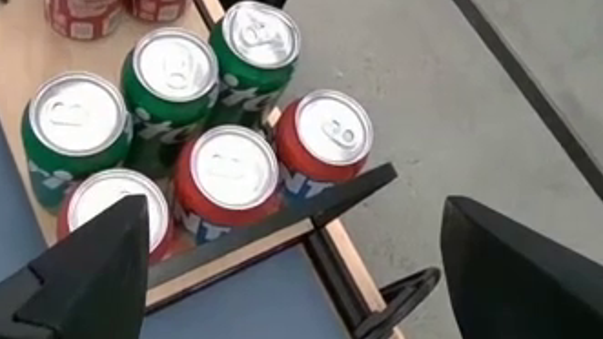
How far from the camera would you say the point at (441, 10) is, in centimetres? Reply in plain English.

From where the picture was taken, the point at (441, 10) is about 193.3 cm away.

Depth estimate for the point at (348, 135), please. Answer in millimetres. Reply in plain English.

The range from the camera to the point at (348, 135) is 394 mm.

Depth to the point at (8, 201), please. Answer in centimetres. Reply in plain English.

The z-distance from the camera to the point at (8, 201) is 45.7 cm.

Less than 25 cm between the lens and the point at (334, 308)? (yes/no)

No

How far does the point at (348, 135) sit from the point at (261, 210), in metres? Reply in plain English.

The segment joining the point at (261, 210) and the point at (348, 135) has a length of 0.081 m.

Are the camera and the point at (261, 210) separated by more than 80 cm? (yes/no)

No

